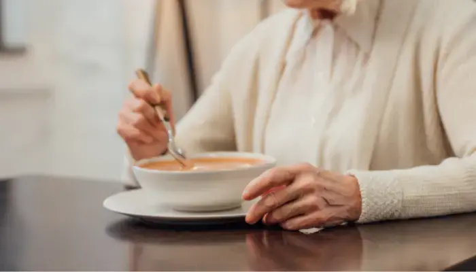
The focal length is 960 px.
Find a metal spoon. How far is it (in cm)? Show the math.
Position in the image: (168, 128)
Endpoints: (139, 69), (186, 168)
Span in pixels = sqrt((186 - 139)^2 + (168 - 69)^2) = 110 px
True span: about 14.3 cm
Depth = focal length * true span / span in pixels = 960 * 14.3 / 110 = 124.8 cm
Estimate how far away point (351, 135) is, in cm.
127.4
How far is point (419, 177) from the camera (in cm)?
107.0
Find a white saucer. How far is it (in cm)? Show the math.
Position in the image: (166, 213)
Endpoints: (103, 202), (243, 217)
Span in pixels = sqrt((243 - 103)^2 + (217 - 202)^2) = 141 px
True span: about 15.5 cm
Depth = focal length * true span / span in pixels = 960 * 15.5 / 141 = 105.5 cm
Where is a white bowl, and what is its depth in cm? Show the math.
Position in the image: (200, 183)
Endpoints: (142, 188), (275, 163)
Span in pixels = sqrt((275 - 142)^2 + (188 - 163)^2) = 135 px
True span: about 14.5 cm
Depth = focal length * true span / span in pixels = 960 * 14.5 / 135 = 103.1 cm
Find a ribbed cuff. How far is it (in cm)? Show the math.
Position in the image: (379, 195)
Endpoints: (370, 171), (387, 219)
Span in pixels = sqrt((387 - 370)^2 + (219 - 171)^2) = 51 px
True span: about 5.5 cm
Depth = focal length * true span / span in pixels = 960 * 5.5 / 51 = 103.5 cm
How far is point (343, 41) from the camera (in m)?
1.335
